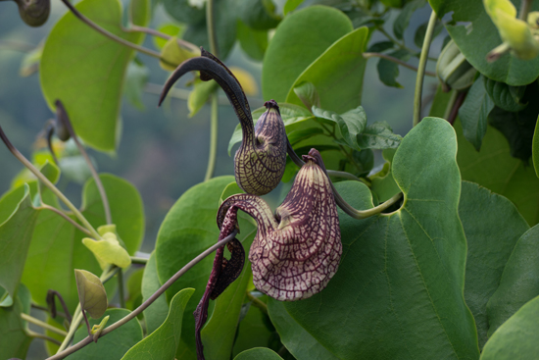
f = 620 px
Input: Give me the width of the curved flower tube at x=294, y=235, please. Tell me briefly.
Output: 1.6 inches wide.
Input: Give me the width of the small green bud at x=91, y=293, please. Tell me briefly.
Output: 0.4 inches wide.
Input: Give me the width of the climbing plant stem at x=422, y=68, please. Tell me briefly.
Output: 0.1 inches wide.
